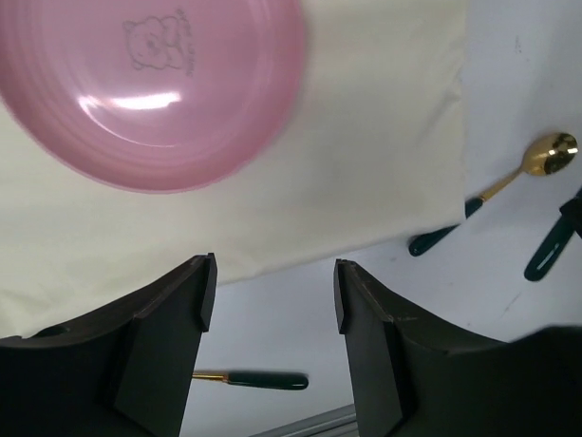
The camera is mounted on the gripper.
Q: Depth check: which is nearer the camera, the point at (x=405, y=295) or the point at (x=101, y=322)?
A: The point at (x=101, y=322) is closest.
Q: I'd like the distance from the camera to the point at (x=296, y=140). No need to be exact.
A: That's 300 millimeters.
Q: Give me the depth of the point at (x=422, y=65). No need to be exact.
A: The point at (x=422, y=65) sits about 299 millimeters away.
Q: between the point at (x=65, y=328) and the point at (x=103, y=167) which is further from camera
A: The point at (x=103, y=167) is more distant.
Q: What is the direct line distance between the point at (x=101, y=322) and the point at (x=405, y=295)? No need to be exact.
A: ~340 millimeters
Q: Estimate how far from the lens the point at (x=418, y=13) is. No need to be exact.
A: Depth: 287 millimeters.
